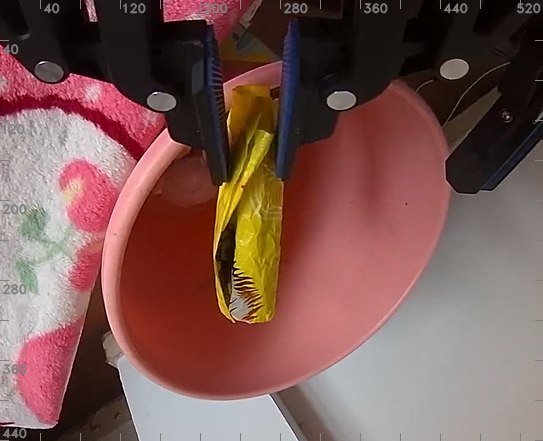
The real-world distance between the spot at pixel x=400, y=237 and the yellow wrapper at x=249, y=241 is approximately 18.2 cm.
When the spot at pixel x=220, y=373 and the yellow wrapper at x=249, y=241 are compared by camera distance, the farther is the spot at pixel x=220, y=373.
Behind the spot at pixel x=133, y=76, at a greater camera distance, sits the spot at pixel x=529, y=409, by 40.7 cm.
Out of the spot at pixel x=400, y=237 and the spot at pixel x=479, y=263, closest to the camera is the spot at pixel x=400, y=237.
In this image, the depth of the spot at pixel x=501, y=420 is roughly 48.9 cm.
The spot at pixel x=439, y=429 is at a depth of 52.5 cm.
